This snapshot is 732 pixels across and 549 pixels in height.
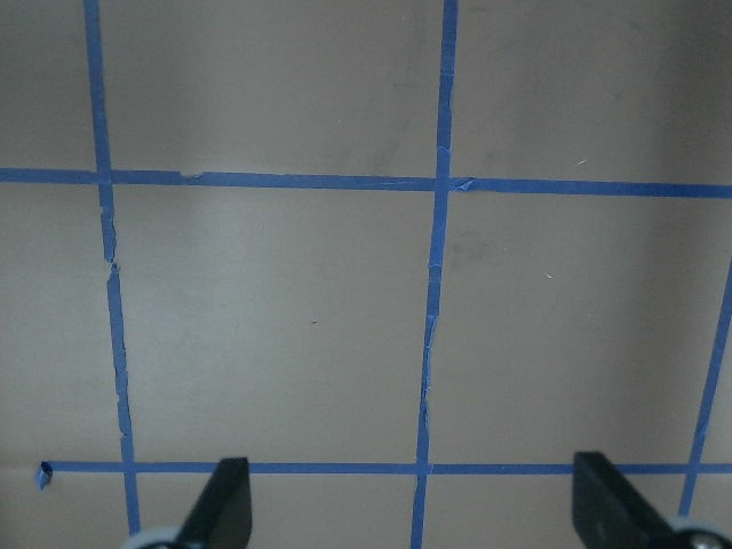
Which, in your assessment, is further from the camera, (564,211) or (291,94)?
(564,211)

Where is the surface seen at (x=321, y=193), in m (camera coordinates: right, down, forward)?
(-0.033, -0.060, 0.386)

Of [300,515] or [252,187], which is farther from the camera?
[300,515]

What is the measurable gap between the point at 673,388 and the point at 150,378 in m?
0.422

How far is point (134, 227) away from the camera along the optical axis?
1.270ft

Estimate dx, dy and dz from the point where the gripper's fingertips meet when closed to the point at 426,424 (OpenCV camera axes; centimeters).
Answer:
(3.6, 6.4, 27.5)

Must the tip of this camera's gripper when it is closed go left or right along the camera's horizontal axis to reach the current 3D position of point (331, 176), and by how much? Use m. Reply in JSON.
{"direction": "left", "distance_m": 0.039}

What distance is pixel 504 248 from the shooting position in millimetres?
401

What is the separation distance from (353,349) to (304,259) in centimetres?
8.2

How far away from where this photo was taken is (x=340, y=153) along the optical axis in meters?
0.380

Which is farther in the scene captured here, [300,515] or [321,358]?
[300,515]

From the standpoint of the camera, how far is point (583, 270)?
408mm

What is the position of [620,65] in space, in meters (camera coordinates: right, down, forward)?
(0.177, -0.148, 0.371)

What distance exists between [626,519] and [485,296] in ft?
0.987

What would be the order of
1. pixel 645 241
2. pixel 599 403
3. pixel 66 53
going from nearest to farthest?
pixel 66 53 → pixel 645 241 → pixel 599 403

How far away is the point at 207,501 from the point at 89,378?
0.346 meters

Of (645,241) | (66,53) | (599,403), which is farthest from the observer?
(599,403)

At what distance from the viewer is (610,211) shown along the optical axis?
39.7 cm

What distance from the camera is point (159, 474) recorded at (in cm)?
43.8

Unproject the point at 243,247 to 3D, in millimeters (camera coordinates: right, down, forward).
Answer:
(-92, -21, 394)

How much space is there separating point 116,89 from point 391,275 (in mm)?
233

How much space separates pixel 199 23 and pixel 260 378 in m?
0.260

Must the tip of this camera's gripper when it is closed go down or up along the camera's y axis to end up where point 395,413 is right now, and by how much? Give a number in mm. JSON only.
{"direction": "down", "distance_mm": 54}

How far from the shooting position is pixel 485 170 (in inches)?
15.20

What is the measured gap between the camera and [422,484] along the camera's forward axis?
450 mm

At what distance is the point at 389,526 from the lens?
18.08 inches

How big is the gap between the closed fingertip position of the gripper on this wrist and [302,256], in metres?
0.255
